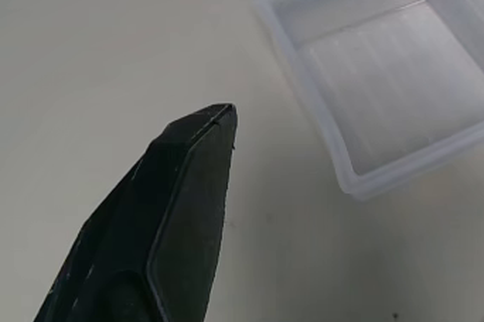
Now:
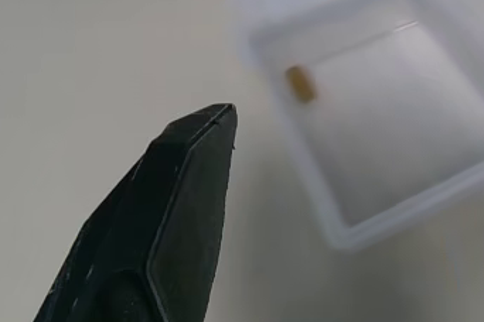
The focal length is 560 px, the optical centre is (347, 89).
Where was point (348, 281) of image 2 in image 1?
[358, 222]
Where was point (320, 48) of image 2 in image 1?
[335, 20]
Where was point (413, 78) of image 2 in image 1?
[419, 49]
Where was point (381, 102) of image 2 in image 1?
[389, 69]
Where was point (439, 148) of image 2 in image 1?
[440, 112]
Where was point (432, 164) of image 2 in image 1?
[434, 125]
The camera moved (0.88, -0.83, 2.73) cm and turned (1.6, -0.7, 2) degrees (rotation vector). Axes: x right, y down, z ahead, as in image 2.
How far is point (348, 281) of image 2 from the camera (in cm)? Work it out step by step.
Same point in image 1: (358, 222)
Lens distortion: small
With the camera's turn undone = (358, 222) rotated by (-1.6, 0.7, -2) degrees = (370, 238)
Shift in y = 238 - 281 = -43 px
Pixels from centre = 238 - 89 = 149 px
Depth = (focal length × move down - pixels from centre × move ahead) / shift = (560 × (-0.83) - 149 × 2.73) / (-43) = (-464.8 - 406.77) / (-43) = -871.57 / (-43) = 20.3 cm
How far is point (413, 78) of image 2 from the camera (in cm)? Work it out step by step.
Same point in image 1: (419, 49)
Lens distortion: small
With the camera's turn undone = (419, 49) rotated by (-1.6, 0.7, -2) degrees = (425, 62)
Shift in y = 62 - 78 = -16 px
Pixels from centre = 62 - 89 = -27 px
Depth = (focal length × move down - pixels from centre × move ahead) / shift = (560 × (-0.83) - (-27) × 2.73) / (-16) = (-464.8 - (-73.71)) / (-16) = -391.09 / (-16) = 24.4 cm
